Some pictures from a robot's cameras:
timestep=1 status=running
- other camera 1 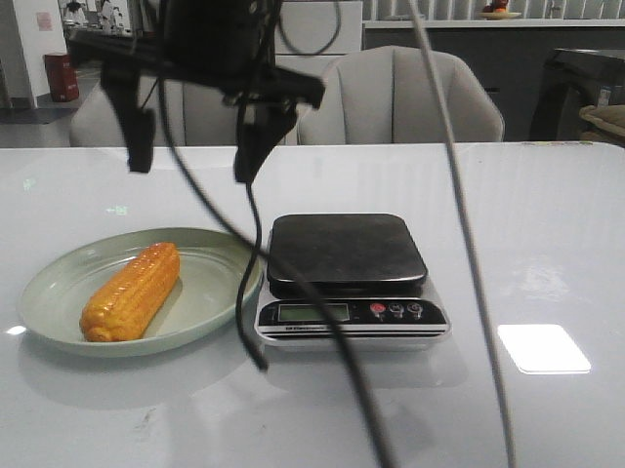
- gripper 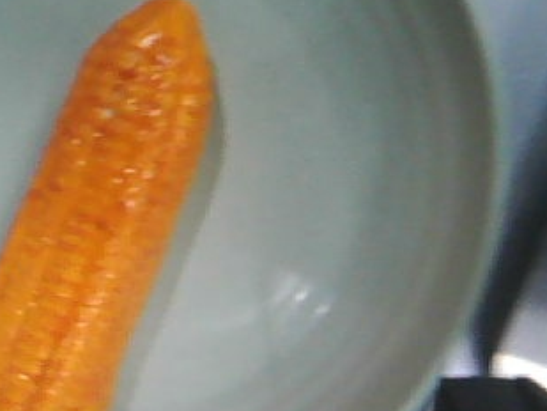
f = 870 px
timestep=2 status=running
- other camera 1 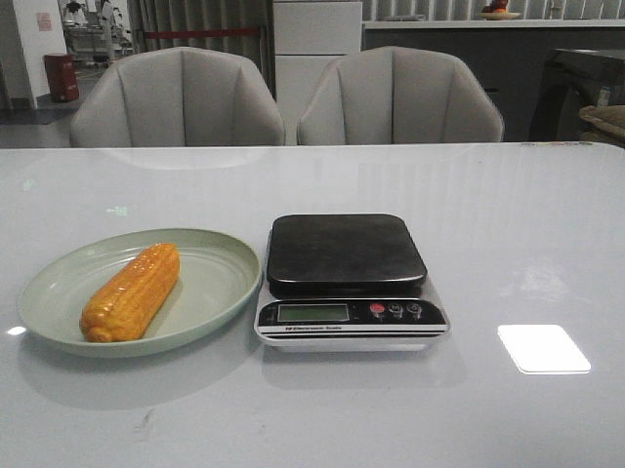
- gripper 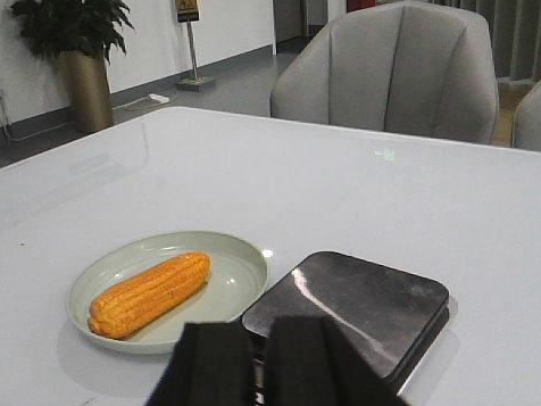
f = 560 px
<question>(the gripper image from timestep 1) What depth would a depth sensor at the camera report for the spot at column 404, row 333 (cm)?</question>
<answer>22.9 cm or so.</answer>
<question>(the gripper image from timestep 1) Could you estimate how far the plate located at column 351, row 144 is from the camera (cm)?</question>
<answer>23.5 cm.</answer>
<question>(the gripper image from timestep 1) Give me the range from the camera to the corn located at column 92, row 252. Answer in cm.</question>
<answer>It's 20.8 cm away.</answer>
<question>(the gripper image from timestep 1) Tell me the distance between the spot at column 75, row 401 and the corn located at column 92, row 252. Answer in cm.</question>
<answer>About 4.1 cm, straight-line.</answer>
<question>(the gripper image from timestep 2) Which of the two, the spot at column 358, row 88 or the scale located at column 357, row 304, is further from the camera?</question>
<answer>The spot at column 358, row 88 is more distant.</answer>
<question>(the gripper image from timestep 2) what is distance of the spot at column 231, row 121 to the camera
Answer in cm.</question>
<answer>Around 111.0 cm.</answer>
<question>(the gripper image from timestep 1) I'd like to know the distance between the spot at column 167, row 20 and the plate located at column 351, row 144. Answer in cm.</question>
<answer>Straight line: 6.1 cm.</answer>
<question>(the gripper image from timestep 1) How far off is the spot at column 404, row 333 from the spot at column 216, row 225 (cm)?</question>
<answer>That's roughly 5.8 cm.</answer>
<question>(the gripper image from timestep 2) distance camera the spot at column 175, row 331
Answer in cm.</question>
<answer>It's about 50.6 cm away.</answer>
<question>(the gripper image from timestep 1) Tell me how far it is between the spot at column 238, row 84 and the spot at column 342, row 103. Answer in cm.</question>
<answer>Estimated: 2.8 cm.</answer>
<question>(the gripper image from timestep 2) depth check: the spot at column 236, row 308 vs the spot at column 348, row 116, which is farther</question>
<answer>The farther one is the spot at column 348, row 116.</answer>
